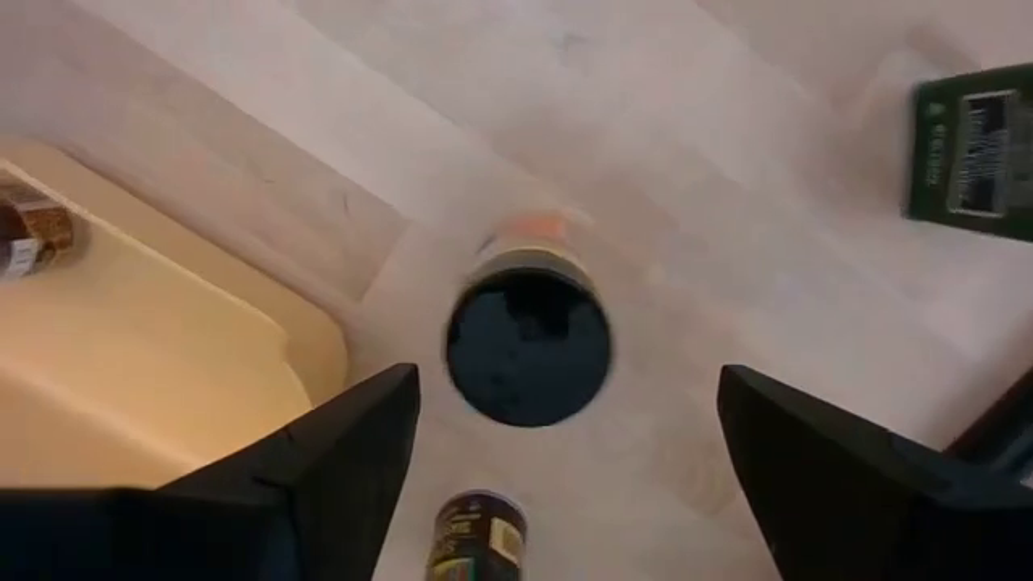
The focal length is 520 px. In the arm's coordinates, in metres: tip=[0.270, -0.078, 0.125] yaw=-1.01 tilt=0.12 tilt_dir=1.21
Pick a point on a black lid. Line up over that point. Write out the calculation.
Black lid: pixel (528, 349)
Where the gripper would land: (569, 341)
Gap right in the picture ≈ -0.010 m
Gap up in the picture ≈ -0.002 m
Picture right, in the arm's axes = (cos(yaw), sin(yaw)) = (cos(-1.01), sin(-1.01)) = (0.532, -0.847)
Picture up, in the arm's axes = (-sin(yaw), cos(yaw)) = (0.847, 0.532)
Move = gap right * picture right + gap up * picture up = -0.010 * (0.532, -0.847) + (-0.002) * (0.847, 0.532) = (-0.007, 0.007) m
Goal = tip + move = (0.270, -0.078) + (-0.007, 0.007) = (0.263, -0.071) m
Distance to move = sqrt((-0.007)^2 + 0.007^2) = 0.010 m
Lined up to begin with (within 0.02 m)? 0.010 < 0.02, so yes
